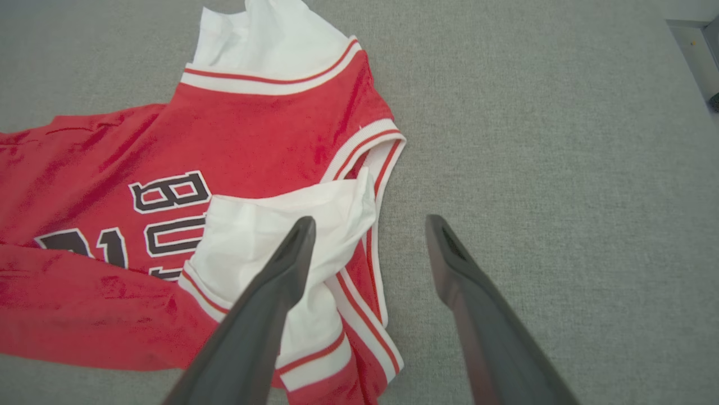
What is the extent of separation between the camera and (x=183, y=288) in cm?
17.0

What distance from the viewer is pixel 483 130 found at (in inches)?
7.96

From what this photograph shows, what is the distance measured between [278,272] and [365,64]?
18.1cm

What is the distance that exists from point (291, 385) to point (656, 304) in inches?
8.61

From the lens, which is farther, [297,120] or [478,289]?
[297,120]

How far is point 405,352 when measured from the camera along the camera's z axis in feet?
0.543

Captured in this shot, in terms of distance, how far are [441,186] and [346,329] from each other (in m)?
0.110

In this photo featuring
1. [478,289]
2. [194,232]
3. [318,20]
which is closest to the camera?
[478,289]

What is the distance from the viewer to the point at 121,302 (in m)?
0.180

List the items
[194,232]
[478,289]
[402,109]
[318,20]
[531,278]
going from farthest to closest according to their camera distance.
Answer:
1. [318,20]
2. [402,109]
3. [194,232]
4. [531,278]
5. [478,289]

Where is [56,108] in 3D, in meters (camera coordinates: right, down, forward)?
(-0.291, -0.089, 0.251)

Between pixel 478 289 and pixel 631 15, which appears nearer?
pixel 478 289

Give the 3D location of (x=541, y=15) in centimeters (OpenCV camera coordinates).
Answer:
(16.1, -16.4, 23.7)

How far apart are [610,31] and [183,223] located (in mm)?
383

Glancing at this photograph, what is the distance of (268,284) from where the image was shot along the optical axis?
0.236 feet

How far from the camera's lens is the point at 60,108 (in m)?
0.250

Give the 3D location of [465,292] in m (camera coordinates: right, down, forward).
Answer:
(0.028, 0.024, 0.072)

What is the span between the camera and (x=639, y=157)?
0.190 m

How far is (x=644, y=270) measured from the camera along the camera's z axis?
16.8 cm

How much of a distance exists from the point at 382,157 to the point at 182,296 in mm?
159

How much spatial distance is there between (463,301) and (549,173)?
165 millimetres

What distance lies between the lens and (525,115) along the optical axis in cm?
20.4

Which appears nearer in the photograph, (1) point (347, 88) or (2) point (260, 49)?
(1) point (347, 88)
